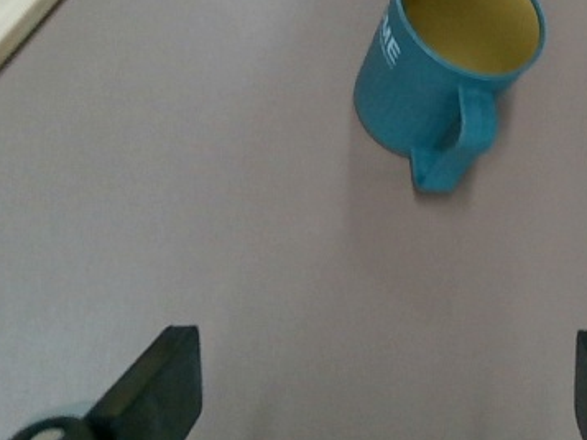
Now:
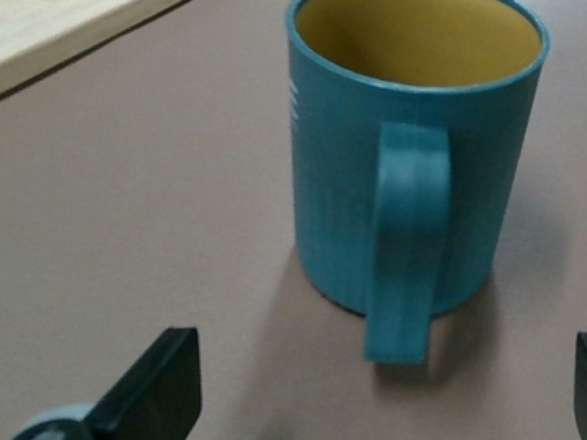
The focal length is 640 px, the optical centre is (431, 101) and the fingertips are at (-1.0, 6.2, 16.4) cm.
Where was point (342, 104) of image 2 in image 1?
[434, 74]
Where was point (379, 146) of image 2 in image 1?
[458, 105]
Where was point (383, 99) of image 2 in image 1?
[462, 78]
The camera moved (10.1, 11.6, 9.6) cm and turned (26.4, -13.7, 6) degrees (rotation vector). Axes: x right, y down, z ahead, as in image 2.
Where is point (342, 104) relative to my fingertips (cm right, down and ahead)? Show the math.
In image 1: (434, 74)
Lens distortion: small
Without the rotation = (434, 74) rotated by (-26.4, 13.7, -6) degrees = (615, 382)
Parallax in y = 382 - 104 = 278 px
Pixels from centre = 382 - 101 = 281 px
Depth = (focal length * move down - pixels from centre * move ahead) / parallax = (640 * 11.6 - 281 * 9.6) / 278 = (7424 - 2697.6) / 278 = 4726.4 / 278 = 17.0 cm
Right of the camera = (x - centre x) * depth / focal length = (342 - 431) * 17.0 / 640 = -2.4 cm
Down from the camera = (y - centre y) * depth / focal length = (104 - 101) * 17.0 / 640 = 0.1 cm
Offset = (right, down, depth) - fingertips = (-2.4, 0.1, 17.0) - (-1.0, 6.2, 16.4) = (-1.4, -6.1, 0.6) cm
Between the fingers? no
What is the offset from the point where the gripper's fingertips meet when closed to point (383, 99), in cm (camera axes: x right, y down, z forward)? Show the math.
In image 1: (462, 78)
Lens distortion: small
Without the rotation = (462, 78) rotated by (-26.4, 13.7, -6) degrees = (648, 385)
Parallax in y = 385 - 99 = 286 px
Pixels from centre = 385 - 101 = 284 px
Depth = (focal length * move down - pixels from centre * move ahead) / parallax = (640 * 11.6 - 284 * 9.6) / 286 = (7424 - 2726.4) / 286 = 4697.6 / 286 = 16.4 cm
Right of the camera = (x - centre x) * depth / focal length = (383 - 431) * 16.4 / 640 = -1.2 cm
Down from the camera = (y - centre y) * depth / focal length = (99 - 101) * 16.4 / 640 = -0.1 cm
Offset = (right, down, depth) - fingertips = (-1.2, -0.1, 16.4) - (-1.0, 6.2, 16.4) = (-0.2, -6.3, 0.0) cm
Between the fingers? no
